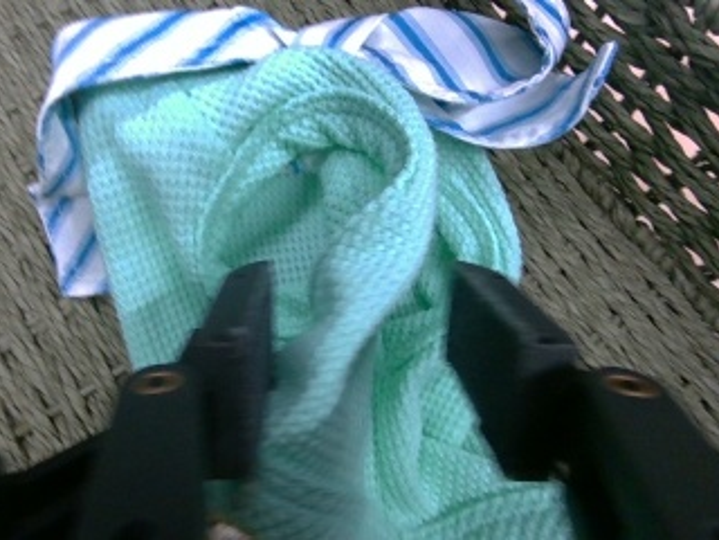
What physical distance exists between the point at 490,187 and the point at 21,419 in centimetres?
15.1

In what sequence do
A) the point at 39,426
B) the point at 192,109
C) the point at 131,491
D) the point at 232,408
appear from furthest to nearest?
the point at 39,426 → the point at 192,109 → the point at 232,408 → the point at 131,491

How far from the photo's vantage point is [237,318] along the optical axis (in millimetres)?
78

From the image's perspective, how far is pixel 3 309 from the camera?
0.14 m

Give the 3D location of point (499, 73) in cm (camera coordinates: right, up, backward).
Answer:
(3.7, 5.3, -13.4)

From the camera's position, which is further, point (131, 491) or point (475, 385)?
point (475, 385)

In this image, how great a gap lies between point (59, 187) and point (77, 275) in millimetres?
27

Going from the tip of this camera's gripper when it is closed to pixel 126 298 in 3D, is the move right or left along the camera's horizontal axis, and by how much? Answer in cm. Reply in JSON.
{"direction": "left", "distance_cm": 5.7}

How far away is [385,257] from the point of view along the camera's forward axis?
9.6cm

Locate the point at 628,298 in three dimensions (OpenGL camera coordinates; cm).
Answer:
(8.4, -0.9, -16.0)

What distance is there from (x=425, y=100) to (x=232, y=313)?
0.08 meters

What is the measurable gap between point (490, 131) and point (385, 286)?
0.06 meters

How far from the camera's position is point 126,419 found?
0.06 m

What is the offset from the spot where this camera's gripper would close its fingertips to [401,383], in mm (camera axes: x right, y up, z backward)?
(10, -20, -5)

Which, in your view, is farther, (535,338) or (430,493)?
(430,493)

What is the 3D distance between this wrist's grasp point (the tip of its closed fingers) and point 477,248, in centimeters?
3.4

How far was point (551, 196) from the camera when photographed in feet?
0.55

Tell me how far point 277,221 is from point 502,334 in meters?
0.06

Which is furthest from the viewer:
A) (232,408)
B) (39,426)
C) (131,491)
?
(39,426)

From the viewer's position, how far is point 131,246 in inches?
4.54

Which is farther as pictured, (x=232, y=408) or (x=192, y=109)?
(x=192, y=109)

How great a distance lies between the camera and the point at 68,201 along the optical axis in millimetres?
142

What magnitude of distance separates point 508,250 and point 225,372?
0.269 feet

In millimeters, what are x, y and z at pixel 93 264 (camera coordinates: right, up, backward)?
(-82, 2, -143)

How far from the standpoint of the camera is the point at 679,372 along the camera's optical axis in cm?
15.6

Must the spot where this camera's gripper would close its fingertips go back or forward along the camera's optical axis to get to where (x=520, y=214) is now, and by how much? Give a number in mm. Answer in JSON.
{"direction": "forward", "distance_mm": 50}

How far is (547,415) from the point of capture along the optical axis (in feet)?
0.24
